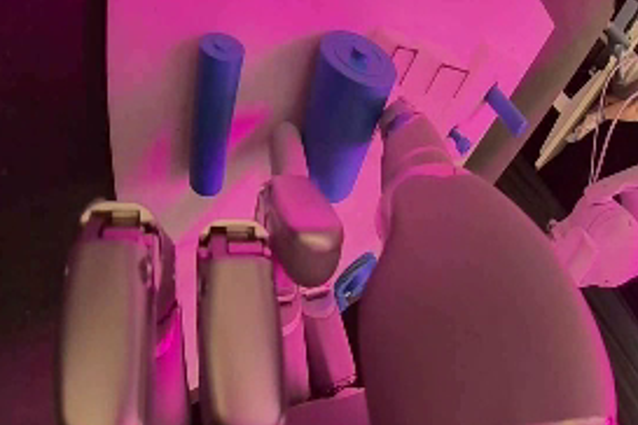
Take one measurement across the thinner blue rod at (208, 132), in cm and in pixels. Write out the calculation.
Real span ≈ 5.1 cm
Endpoints: (200, 195), (223, 33)
Apparent span = √((223 − 200)² + (195 − 33)²) = 164 px
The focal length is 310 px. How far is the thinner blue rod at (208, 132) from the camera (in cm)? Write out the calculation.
Depth = focal length × real span / apparent span = 310 × 5.1 / 164 = 9.6 cm
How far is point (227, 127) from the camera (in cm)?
10.4
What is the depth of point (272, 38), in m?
0.109
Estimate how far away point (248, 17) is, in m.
0.097
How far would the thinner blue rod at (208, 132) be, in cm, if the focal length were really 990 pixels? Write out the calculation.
Depth = focal length × real span / apparent span = 990 × 5.1 / 164 = 30.8 cm
